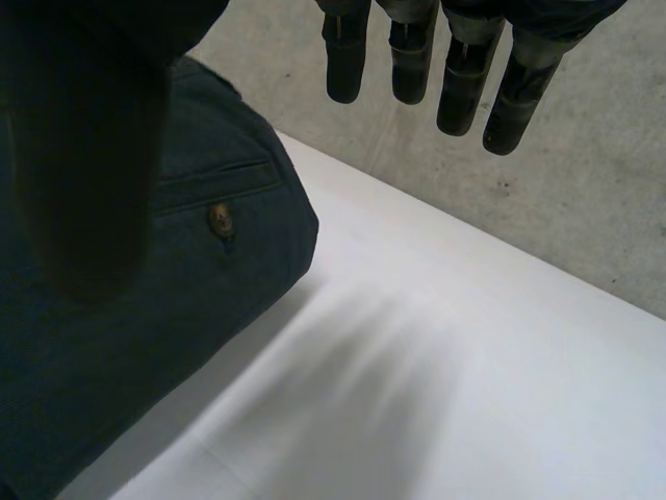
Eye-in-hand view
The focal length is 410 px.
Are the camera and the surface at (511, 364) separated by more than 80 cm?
No
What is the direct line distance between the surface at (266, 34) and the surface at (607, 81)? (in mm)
544 mm
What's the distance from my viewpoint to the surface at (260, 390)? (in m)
0.222 m
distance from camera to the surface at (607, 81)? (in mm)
510 mm
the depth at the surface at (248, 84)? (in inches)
30.9 in
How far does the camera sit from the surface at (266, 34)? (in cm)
73.7 cm
